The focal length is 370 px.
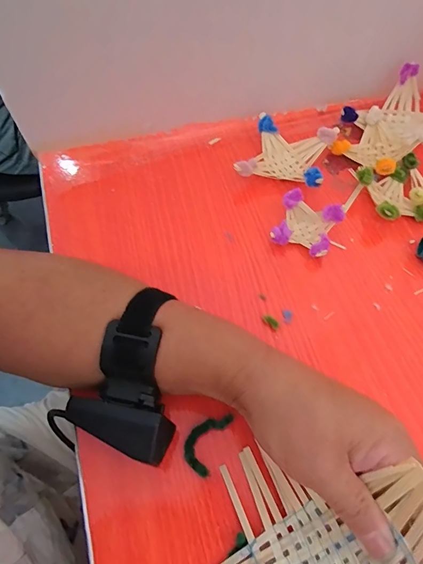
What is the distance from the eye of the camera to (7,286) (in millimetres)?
247

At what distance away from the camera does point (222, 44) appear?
355mm

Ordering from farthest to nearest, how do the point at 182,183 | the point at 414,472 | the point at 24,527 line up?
the point at 182,183, the point at 24,527, the point at 414,472

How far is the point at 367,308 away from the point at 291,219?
0.355 feet

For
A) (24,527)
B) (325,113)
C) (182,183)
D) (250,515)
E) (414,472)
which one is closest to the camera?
(414,472)

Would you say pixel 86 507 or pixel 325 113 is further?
pixel 325 113

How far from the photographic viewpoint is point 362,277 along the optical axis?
332 mm

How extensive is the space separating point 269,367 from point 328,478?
0.204 ft

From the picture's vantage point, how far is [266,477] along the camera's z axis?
25.0cm

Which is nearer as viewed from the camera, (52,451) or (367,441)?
(367,441)

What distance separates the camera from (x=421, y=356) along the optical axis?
29.7cm

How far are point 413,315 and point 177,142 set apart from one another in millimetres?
299

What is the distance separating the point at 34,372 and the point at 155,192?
0.683 ft

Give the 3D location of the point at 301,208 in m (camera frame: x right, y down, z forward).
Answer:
(0.087, -0.071, 0.358)

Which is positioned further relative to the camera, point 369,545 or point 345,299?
point 345,299

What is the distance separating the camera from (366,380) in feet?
0.952

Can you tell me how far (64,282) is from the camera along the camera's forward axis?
25.0cm

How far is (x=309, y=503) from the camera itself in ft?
0.750

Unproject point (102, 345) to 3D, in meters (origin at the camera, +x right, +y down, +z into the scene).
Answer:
(-0.069, 0.041, 0.236)

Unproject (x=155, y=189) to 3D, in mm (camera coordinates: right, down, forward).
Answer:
(-58, -96, 385)

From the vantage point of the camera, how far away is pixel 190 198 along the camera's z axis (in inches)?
14.99

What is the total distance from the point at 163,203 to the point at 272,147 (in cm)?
13.4

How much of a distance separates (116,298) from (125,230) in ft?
0.412
